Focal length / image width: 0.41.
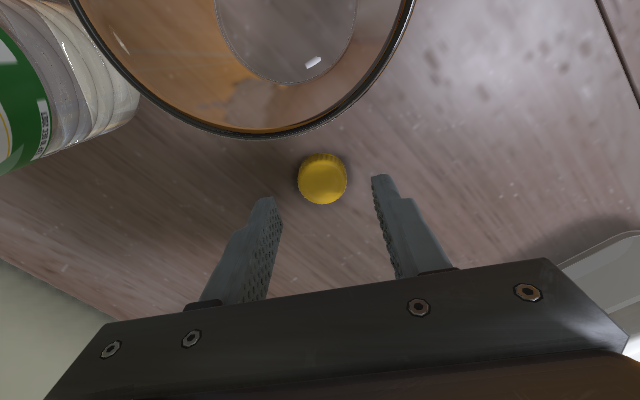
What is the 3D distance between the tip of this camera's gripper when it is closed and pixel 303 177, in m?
0.03

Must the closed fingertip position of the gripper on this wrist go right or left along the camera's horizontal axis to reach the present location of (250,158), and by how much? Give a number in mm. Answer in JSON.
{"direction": "left", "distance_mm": 47}

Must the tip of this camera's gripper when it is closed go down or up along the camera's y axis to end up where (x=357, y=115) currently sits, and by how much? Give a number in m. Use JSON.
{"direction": "up", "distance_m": 0.051}

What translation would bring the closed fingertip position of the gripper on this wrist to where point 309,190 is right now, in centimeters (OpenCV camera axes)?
(-0.9, -0.7, 2.0)

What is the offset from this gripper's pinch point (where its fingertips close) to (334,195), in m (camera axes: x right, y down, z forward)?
(0.007, -0.004, 0.021)

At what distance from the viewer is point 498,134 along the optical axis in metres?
0.17

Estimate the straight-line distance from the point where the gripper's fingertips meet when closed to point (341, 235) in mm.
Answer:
59

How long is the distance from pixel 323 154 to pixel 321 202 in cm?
3.0

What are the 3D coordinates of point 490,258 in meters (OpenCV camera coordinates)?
(0.132, 0.045, 0.212)

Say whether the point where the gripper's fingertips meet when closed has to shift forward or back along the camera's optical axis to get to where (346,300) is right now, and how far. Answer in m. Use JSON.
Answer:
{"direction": "back", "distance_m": 0.091}

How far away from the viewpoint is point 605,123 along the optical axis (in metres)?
0.16

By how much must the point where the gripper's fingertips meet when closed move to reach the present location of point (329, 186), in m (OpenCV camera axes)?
(0.003, -0.009, 0.018)

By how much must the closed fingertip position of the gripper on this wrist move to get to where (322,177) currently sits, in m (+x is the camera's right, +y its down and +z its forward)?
(-0.001, -0.015, 0.015)

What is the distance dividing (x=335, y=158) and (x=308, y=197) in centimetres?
3.0

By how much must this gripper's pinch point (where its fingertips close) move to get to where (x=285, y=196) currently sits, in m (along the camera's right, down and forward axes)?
(-0.026, -0.003, 0.037)

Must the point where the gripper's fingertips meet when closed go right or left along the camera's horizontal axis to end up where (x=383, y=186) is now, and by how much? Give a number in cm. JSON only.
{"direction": "right", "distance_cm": 2.7}

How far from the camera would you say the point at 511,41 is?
5.63 inches

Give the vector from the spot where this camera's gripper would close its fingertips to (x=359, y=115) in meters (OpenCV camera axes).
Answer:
(0.021, -0.051, 0.010)

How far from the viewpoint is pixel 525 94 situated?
0.509ft

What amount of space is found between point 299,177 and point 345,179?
0.03 m
